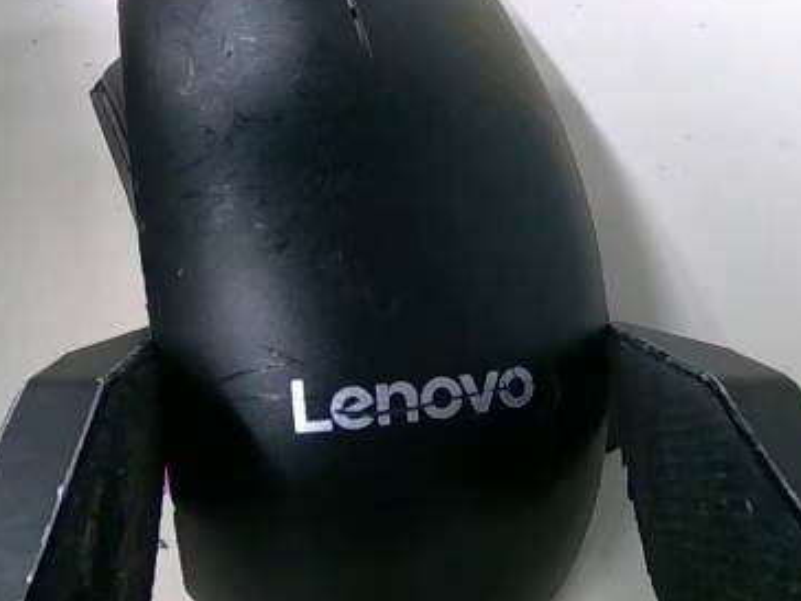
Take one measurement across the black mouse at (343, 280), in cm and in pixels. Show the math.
Physical span ≈ 6.0 cm
Endpoints: (149, 311), (595, 241)
Apparent span = √((595 − 149)² + (311 − 241)²) = 451 px
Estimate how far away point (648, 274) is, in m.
0.147
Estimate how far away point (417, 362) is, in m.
0.094
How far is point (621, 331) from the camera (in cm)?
10.6
